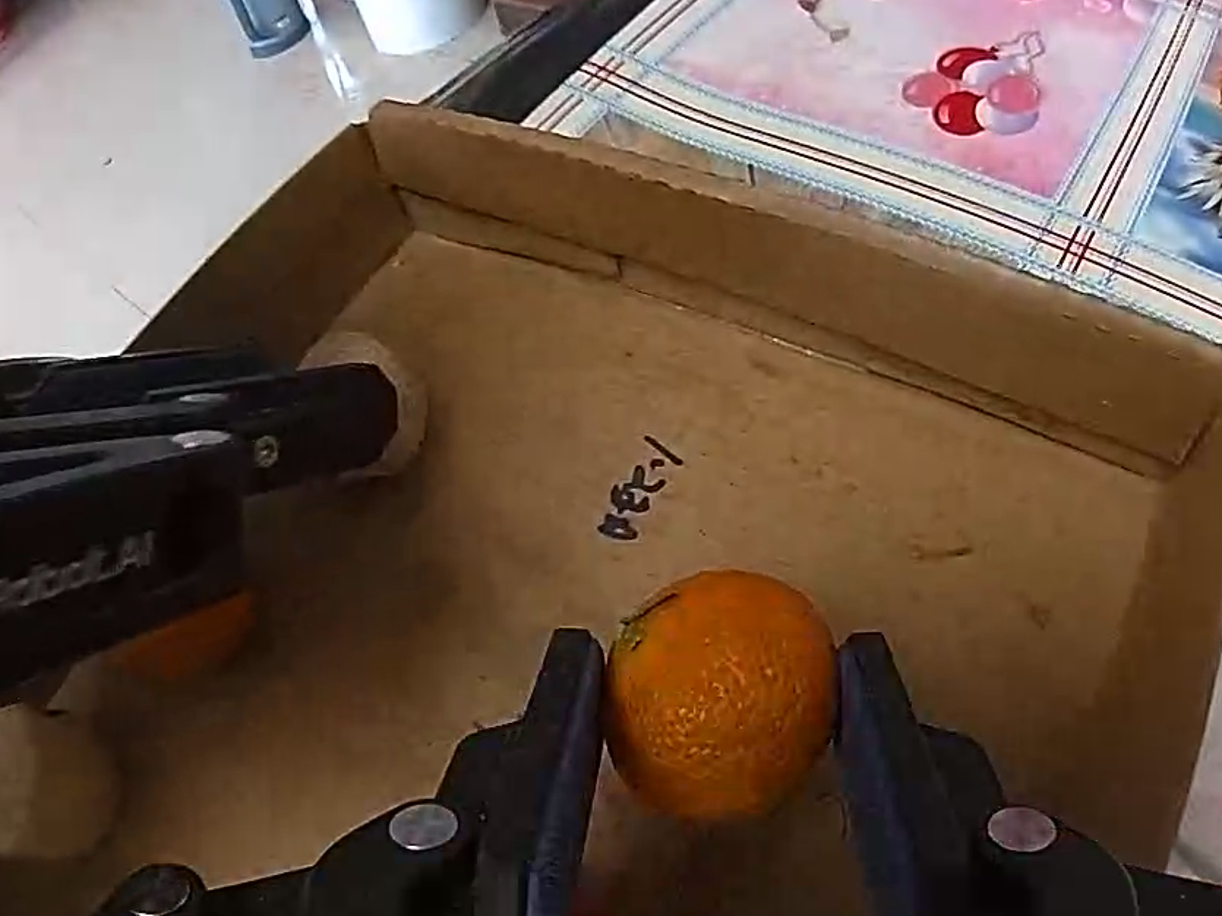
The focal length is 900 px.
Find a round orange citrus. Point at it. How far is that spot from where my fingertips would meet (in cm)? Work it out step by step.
Where the fingertips would meet: at (717, 668), depth ≈ 12.9 cm
Round orange citrus: at (726, 663), depth ≈ 10.8 cm
Forward = object depth - fingertip depth = 10.8 - 12.9 = -2.1 cm
Right of the fingertips ≈ 0.1 cm
Down from the fingertips ≈ -0.7 cm
Distance = sqrt(forward^2 + right^2 + down^2) = sqrt((-2.1)^2 + 0.1^2 + (-0.7)^2) = 2.2 cm
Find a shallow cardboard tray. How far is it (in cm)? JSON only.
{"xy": [995, 471], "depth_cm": 16.5}
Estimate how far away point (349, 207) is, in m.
0.20
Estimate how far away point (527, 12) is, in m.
1.57
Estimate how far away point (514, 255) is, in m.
0.21
